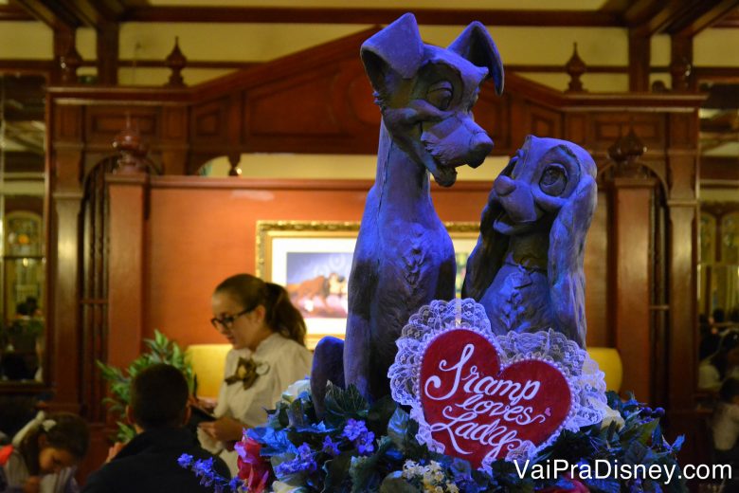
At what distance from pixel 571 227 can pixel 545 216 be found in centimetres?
6

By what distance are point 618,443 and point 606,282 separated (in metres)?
4.43

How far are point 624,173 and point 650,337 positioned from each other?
1.02 meters

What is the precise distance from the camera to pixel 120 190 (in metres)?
5.40

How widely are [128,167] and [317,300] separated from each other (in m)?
1.22

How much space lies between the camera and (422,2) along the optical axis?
7.00 meters

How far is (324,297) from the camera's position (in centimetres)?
548

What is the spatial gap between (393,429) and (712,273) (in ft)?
20.3

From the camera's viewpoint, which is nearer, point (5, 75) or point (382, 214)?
point (382, 214)

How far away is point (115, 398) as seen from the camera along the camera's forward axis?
17.9ft

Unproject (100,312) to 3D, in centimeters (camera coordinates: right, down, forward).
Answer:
(-154, 38, 591)

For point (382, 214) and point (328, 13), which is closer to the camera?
point (382, 214)

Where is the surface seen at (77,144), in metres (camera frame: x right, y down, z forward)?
(-1.72, -0.60, 6.07)

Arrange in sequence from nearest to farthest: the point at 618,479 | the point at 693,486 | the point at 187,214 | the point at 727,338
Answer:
1. the point at 618,479
2. the point at 693,486
3. the point at 187,214
4. the point at 727,338

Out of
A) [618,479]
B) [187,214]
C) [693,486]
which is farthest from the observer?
[187,214]

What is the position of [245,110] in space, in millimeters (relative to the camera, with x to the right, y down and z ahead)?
(-732, -805, 6090)

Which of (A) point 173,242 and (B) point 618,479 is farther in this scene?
(A) point 173,242

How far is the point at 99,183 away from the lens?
6.11 meters

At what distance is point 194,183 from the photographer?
5562 mm

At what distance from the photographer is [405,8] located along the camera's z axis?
7113 millimetres

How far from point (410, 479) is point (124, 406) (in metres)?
3.88

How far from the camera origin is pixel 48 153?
6082mm

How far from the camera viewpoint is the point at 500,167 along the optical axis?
714cm
